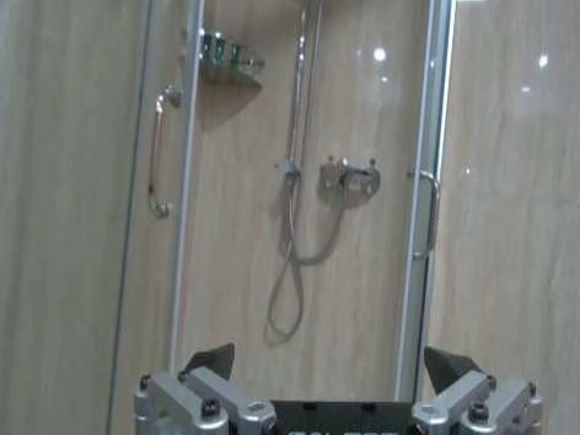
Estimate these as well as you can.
### How much distance separates the camera from the spot at pixel (348,66)?
It's 4.6 feet away.

### Between the spot at pixel (337,348) and the spot at pixel (414,375), which is at greater depth?
It's the spot at pixel (337,348).

### Checking: how far is the spot at pixel (385,264) from my camera right now?
Close to 4.3 feet.

